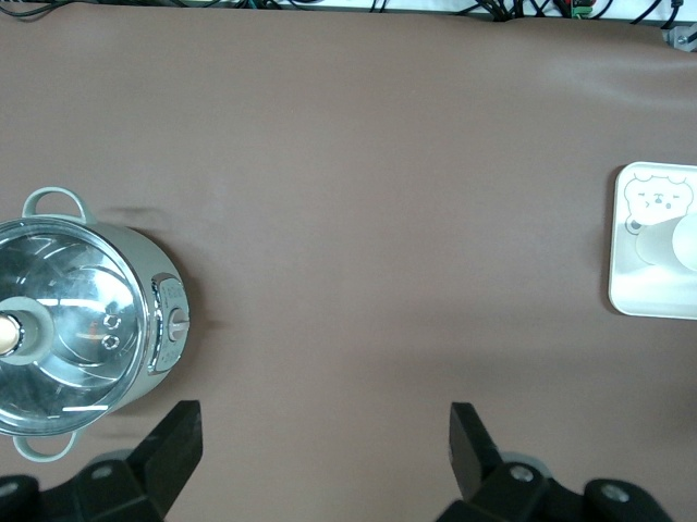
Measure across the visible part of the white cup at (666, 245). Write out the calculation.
Real size ≈ 6.1 cm
Endpoints: (666, 221), (666, 266)
Size in pixels = 266 − 221 = 45 px
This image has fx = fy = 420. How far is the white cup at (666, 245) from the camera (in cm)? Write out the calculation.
Distance from the camera = focal length × real size ÷ size in pixels = 420 × 6.1 ÷ 45 = 56.9 cm
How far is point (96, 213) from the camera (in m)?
0.596
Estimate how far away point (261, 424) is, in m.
0.597
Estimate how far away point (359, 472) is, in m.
0.599
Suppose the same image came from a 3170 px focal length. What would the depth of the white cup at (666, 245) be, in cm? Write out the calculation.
Distance from the camera = focal length × real size ÷ size in pixels = 3170 × 6.1 ÷ 45 = 429.7 cm
